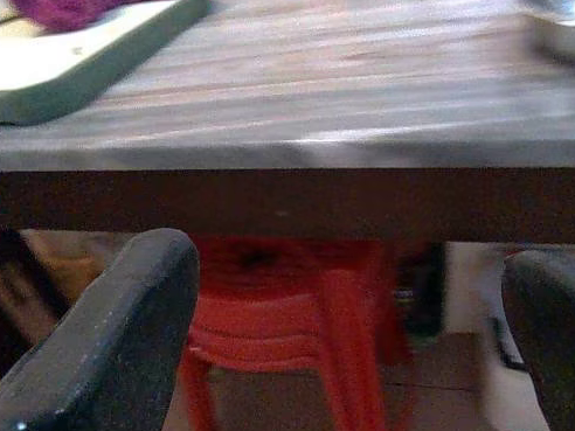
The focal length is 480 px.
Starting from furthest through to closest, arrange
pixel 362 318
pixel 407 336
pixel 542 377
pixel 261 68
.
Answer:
pixel 407 336, pixel 362 318, pixel 261 68, pixel 542 377

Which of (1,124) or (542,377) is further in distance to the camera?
(1,124)

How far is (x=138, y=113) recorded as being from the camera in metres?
0.307

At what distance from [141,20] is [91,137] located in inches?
6.84

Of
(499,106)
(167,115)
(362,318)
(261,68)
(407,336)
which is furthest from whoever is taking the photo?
(407,336)

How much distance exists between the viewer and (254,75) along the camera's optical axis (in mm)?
331

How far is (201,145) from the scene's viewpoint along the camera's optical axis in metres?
0.259

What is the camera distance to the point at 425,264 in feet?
2.995

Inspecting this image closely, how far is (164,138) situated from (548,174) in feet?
0.663

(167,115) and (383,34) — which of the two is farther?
(383,34)

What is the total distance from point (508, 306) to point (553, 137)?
0.148 meters

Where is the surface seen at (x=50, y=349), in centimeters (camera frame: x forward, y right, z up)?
(6.4, -3.1, -1.8)

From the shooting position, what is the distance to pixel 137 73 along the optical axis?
1.229ft

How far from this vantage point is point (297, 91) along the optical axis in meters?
0.295

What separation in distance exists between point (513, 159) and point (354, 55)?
15.6 cm

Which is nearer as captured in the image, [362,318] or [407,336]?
[362,318]

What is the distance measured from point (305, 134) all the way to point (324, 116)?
0.072ft

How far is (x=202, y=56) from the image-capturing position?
384 mm

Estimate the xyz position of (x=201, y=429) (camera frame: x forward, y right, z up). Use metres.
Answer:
(0.763, -0.138, -0.346)

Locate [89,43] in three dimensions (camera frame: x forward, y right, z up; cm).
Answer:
(37.4, -14.9, 13.0)

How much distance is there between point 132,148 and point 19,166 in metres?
0.086

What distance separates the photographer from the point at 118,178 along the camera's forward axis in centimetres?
29.0

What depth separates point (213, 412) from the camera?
0.760m
